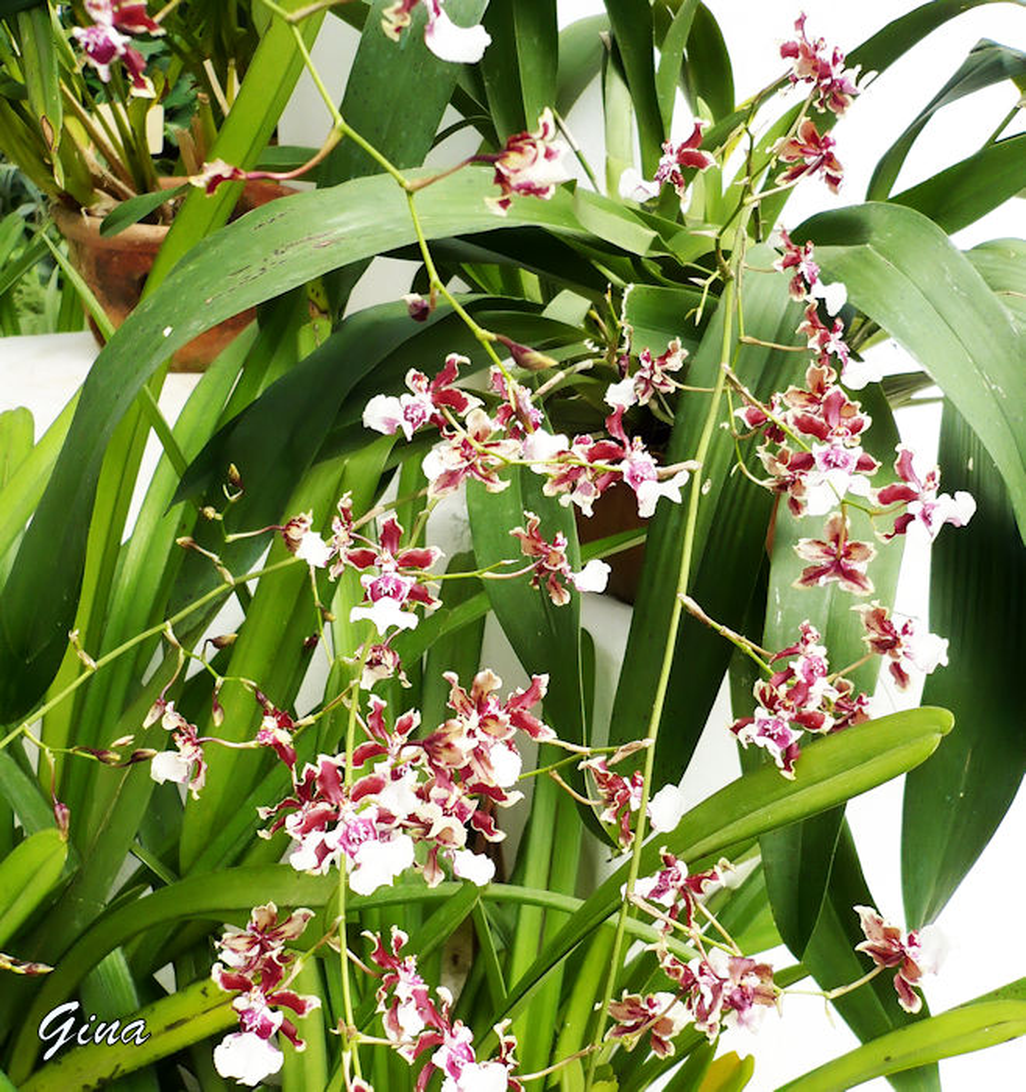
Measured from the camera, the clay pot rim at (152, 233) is 128.8 centimetres away.
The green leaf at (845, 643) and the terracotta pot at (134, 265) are 80.6 centimetres apart.
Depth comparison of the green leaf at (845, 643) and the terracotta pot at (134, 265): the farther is the terracotta pot.
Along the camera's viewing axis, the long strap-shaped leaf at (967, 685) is 67.7 centimetres out.
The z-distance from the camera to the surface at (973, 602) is 68.6 centimetres.
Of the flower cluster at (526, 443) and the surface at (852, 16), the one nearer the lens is the flower cluster at (526, 443).
